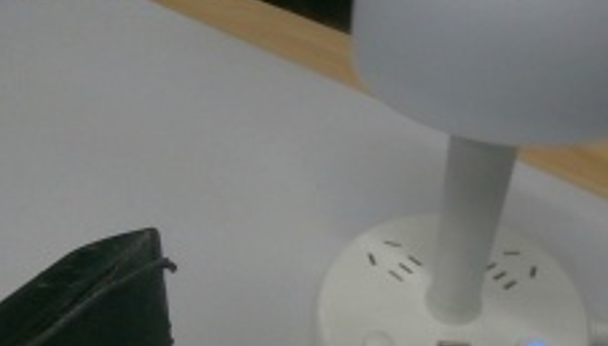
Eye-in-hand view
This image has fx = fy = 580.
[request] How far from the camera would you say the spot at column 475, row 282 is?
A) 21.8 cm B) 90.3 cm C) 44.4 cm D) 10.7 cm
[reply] A
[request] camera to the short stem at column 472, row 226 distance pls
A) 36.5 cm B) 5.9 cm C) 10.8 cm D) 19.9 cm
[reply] D
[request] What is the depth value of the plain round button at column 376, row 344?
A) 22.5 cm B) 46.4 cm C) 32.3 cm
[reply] A
